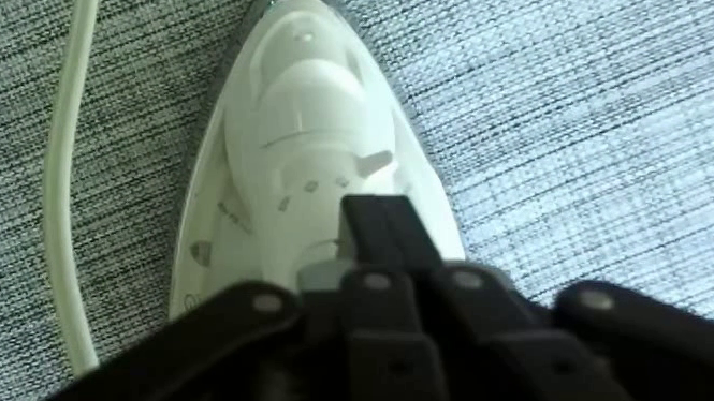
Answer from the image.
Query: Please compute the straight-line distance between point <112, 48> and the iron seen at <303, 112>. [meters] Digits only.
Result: 0.093
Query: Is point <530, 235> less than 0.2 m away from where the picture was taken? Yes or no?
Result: No
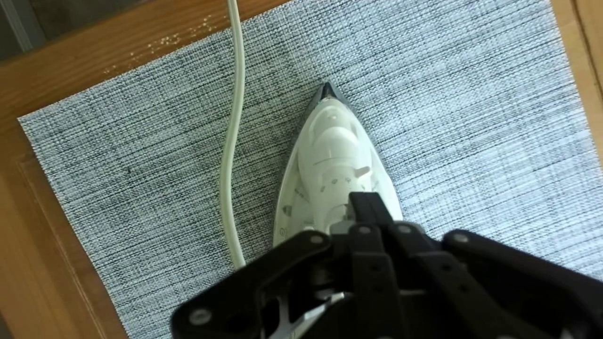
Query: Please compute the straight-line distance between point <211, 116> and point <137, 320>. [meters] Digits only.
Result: 0.205
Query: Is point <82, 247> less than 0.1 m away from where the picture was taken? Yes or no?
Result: No
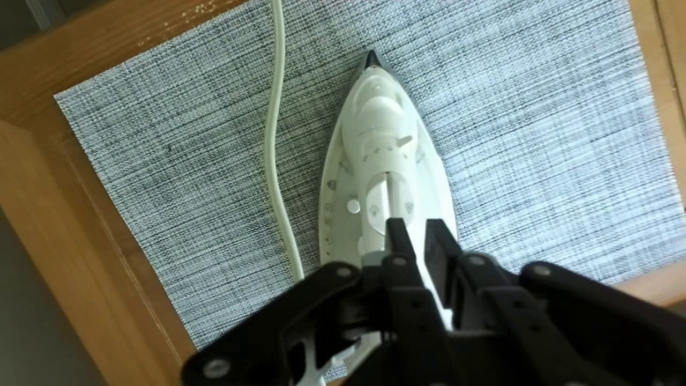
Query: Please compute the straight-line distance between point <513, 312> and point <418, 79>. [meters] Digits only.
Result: 0.255
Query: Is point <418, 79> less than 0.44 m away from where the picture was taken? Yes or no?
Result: Yes
